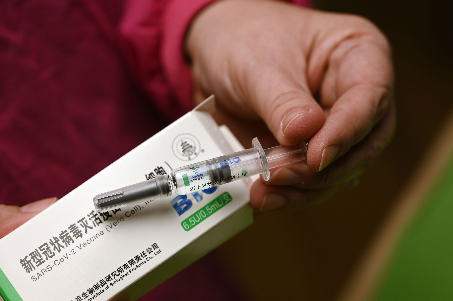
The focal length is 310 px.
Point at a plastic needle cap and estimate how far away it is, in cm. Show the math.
Location: (133, 193)
Opposite edges: (94, 204), (169, 184)
Apparent size = √((169 - 94)² + (204 - 184)²) = 78 px
Real size ≈ 2.7 cm
Depth = focal length · real size / apparent size = 310 · 2.7 / 78 = 10.7 cm
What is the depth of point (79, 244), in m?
0.109
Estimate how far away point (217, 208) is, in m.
0.115
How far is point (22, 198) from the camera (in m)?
0.160
